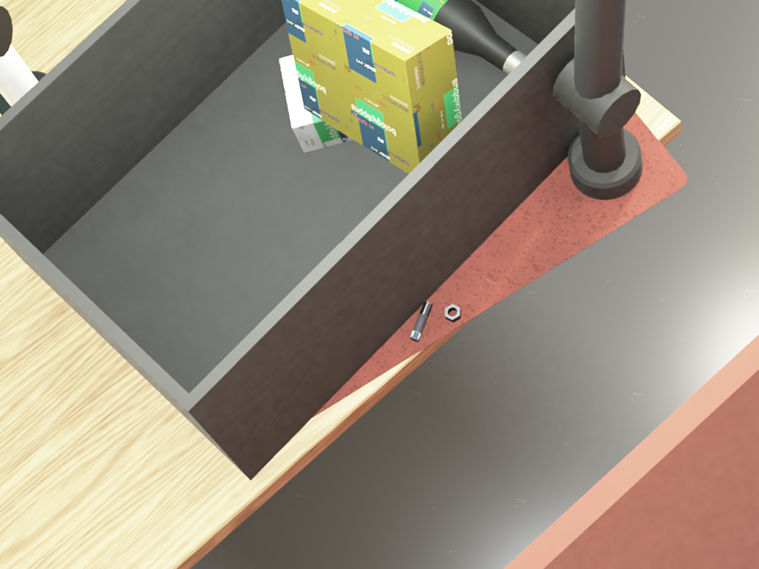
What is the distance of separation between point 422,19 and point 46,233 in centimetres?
52.9

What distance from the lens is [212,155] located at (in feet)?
5.916

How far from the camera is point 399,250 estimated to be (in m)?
1.551

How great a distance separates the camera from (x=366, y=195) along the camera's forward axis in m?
1.742

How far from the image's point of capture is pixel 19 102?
161.8 cm

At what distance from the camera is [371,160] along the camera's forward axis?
1759 millimetres

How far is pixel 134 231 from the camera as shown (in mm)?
1781

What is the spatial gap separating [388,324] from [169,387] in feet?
0.946

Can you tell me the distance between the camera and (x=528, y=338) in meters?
2.620

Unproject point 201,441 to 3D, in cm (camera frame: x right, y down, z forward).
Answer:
(-19.2, 16.9, 166.0)

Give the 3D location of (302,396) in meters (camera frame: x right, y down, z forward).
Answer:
(-0.079, 0.116, 1.595)

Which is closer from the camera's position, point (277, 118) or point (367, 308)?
point (367, 308)

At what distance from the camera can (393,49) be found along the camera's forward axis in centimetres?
150.6

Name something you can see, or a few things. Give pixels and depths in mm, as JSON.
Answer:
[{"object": "box", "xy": [376, 74], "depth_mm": 1546}, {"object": "battery", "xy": [421, 321], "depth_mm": 1656}]

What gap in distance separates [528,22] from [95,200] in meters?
0.543

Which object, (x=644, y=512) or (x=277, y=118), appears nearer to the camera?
(x=644, y=512)

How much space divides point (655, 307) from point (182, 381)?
44.79 inches

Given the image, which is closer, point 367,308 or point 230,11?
point 367,308
